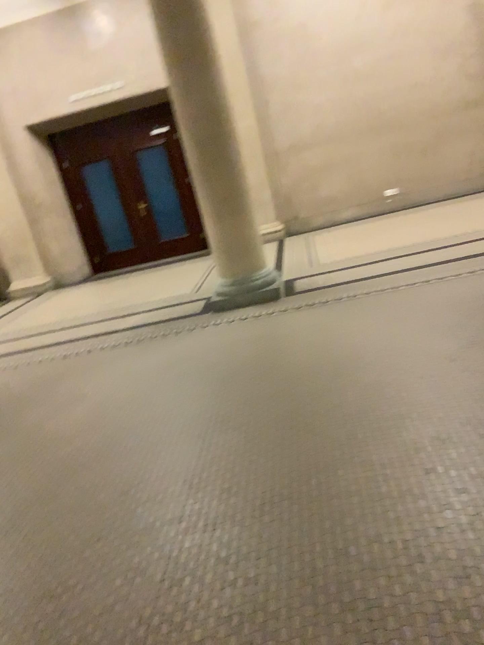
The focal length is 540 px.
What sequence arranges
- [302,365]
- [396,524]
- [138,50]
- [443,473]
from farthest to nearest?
[138,50] → [302,365] → [443,473] → [396,524]

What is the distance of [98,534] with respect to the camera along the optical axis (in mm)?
2330

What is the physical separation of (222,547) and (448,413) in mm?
1242

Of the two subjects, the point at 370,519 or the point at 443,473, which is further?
the point at 443,473

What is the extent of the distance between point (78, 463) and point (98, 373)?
1.60m

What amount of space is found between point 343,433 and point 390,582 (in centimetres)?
96

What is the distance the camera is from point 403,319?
3873 millimetres

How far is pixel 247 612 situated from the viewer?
1723 mm

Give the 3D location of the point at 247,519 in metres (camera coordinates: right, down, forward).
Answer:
(0.03, 0.82, 2.17)

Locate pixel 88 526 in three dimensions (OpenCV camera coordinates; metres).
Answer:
(-0.68, 0.95, 2.40)

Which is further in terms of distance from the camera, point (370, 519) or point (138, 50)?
point (138, 50)

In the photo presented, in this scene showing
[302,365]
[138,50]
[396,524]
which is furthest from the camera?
[138,50]

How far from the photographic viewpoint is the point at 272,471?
246cm

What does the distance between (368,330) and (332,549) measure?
2.19 m

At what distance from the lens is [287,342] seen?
408 centimetres

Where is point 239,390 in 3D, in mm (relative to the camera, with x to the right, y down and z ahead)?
(-8, 483, 3453)

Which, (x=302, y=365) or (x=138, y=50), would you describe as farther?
(x=138, y=50)

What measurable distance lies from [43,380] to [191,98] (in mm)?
2890

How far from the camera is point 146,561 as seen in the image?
2.08 meters

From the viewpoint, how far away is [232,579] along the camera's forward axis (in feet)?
6.15

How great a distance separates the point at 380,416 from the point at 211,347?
78.2 inches

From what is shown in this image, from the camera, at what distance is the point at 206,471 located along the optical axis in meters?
2.60

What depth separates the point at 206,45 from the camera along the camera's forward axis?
4887 millimetres
